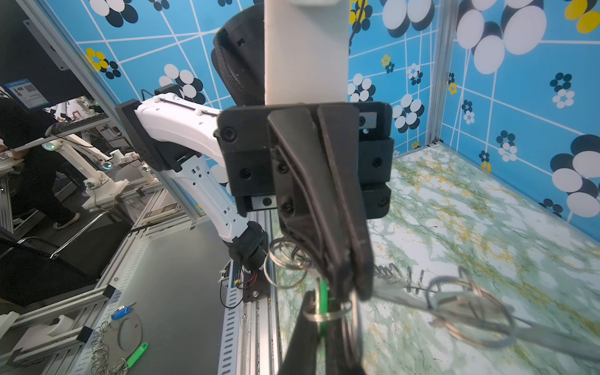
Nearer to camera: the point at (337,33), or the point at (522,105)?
point at (337,33)
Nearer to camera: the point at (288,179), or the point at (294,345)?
point at (294,345)
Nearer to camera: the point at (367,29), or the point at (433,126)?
point at (367,29)
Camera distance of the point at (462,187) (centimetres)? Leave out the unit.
65.0
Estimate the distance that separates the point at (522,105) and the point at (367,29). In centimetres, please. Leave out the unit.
47.2
